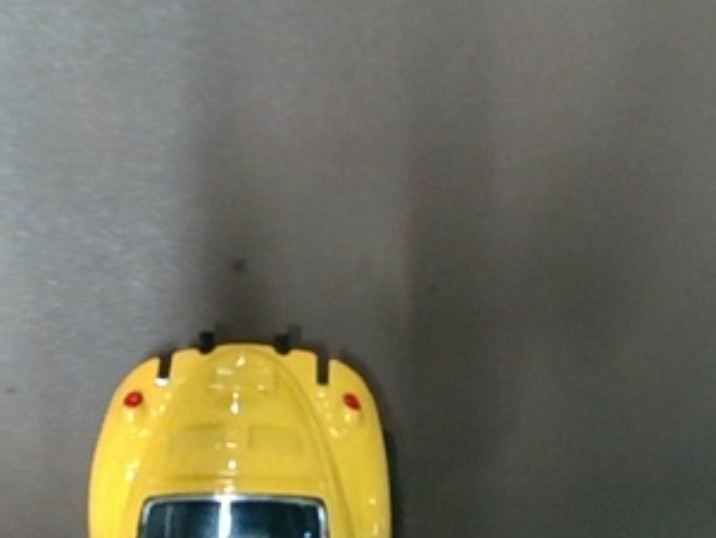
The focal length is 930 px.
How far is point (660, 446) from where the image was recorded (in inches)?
6.38

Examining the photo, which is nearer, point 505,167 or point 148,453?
point 148,453

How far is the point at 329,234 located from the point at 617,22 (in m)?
0.056

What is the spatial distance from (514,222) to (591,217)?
13mm

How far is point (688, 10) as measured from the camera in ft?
0.492

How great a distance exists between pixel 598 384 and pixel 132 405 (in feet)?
0.256

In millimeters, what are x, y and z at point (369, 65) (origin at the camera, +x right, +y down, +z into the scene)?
(2, -32, 146)

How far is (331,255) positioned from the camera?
0.150m

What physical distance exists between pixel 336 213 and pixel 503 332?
0.034 m

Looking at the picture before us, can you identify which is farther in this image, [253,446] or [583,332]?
[583,332]

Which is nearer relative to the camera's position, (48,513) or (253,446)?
(253,446)

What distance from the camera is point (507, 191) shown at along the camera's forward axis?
15.1 cm

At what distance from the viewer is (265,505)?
12.4 centimetres

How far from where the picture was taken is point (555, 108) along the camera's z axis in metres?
0.150

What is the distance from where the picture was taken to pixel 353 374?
0.457 feet

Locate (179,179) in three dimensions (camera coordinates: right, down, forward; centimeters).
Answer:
(-2.8, -1.4, 14.5)

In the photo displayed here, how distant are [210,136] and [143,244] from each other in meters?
0.020

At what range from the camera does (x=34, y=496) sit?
151 millimetres

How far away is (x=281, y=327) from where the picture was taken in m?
0.151

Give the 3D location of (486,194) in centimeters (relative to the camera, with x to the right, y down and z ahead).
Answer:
(2.1, -1.2, 15.1)

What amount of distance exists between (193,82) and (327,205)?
0.093 ft
